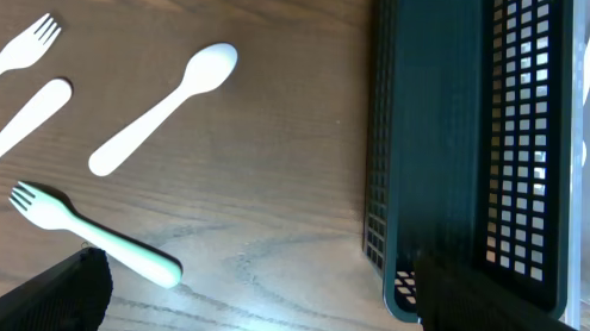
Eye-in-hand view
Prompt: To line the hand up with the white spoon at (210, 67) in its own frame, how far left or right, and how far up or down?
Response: left: 4.0 centimeters, down: 2.4 centimeters

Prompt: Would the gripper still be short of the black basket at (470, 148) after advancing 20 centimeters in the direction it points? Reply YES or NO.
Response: YES

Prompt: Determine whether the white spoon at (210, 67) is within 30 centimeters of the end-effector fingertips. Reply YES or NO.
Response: YES

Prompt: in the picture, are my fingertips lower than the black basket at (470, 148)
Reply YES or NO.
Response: YES

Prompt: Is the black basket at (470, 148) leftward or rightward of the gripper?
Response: right

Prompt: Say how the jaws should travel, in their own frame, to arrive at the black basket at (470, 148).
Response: right: 19.3 centimeters, down: 9.4 centimeters, forward: 23.7 centimeters

